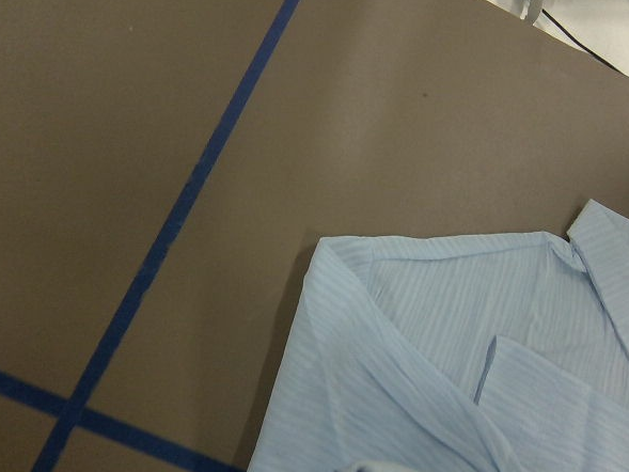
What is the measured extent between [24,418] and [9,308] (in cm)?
5.8

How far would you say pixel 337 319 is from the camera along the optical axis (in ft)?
1.01

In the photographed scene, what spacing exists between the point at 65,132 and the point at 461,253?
0.876 feet

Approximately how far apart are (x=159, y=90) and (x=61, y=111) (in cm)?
6.0

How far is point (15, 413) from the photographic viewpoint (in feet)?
0.83

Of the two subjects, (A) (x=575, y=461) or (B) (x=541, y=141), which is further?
(B) (x=541, y=141)

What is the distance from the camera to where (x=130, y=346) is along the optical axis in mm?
276

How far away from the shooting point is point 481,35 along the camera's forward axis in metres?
0.41

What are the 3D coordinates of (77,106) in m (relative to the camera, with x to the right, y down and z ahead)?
(-0.146, -0.080, 0.307)

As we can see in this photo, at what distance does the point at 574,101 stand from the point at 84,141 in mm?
375

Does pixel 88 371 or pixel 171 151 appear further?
pixel 171 151

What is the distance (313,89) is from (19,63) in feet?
0.61

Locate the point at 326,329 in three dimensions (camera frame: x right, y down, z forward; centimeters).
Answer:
(0.7, 5.7, 30.4)

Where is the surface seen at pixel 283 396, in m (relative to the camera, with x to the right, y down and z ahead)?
(-0.018, 0.093, 0.287)

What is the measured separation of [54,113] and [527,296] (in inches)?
13.03

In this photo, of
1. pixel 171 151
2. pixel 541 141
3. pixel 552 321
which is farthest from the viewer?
pixel 541 141

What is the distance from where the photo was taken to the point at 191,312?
289 mm

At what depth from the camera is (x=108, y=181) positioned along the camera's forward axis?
0.980ft

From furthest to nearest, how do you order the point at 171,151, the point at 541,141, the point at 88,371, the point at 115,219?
the point at 541,141 → the point at 171,151 → the point at 115,219 → the point at 88,371

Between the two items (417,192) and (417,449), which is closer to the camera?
(417,449)

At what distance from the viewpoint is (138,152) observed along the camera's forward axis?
0.31 m

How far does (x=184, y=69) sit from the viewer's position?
33.2 cm

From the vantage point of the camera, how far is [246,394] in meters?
0.28
